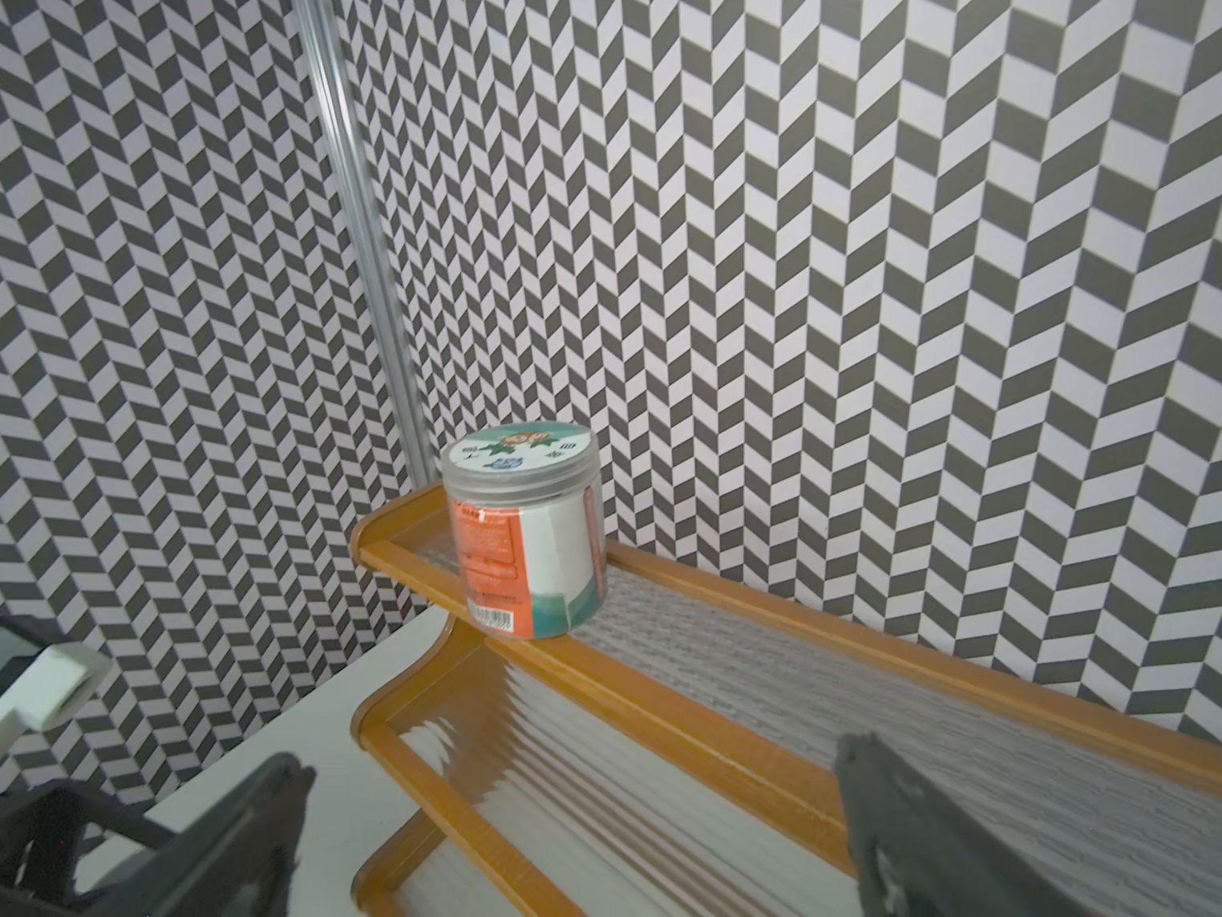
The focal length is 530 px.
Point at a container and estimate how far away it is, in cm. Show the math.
Location: (519, 473)
Opposite edges: (456, 541), (602, 520)
Size in the image = sqrt((602 - 456)^2 + (541 - 520)^2) = 148 px
Actual size: about 7.5 cm
Distance from the camera = focal length * actual size / size in the image = 530 * 7.5 / 148 = 26.9 cm
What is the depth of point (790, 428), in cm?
46.1
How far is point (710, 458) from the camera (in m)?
0.521
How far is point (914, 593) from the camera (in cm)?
43.9
